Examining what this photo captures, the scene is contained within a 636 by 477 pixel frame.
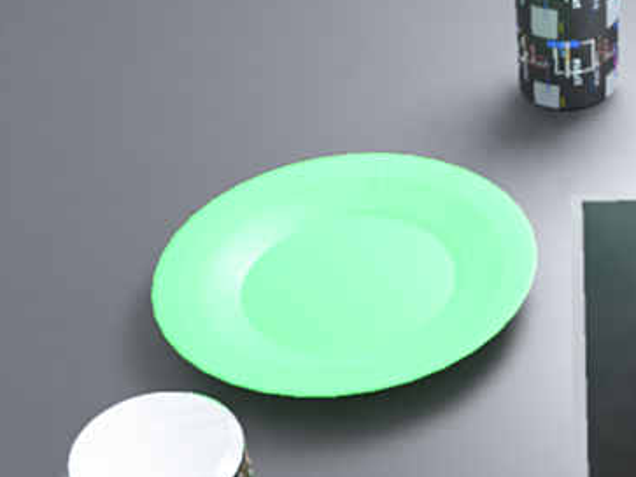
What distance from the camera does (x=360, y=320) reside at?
2.266ft

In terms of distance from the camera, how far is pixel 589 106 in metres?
0.829

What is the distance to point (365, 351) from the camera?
2.198ft

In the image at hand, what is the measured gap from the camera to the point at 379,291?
707 millimetres

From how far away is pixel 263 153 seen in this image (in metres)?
0.844

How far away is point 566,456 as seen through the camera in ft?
1.954
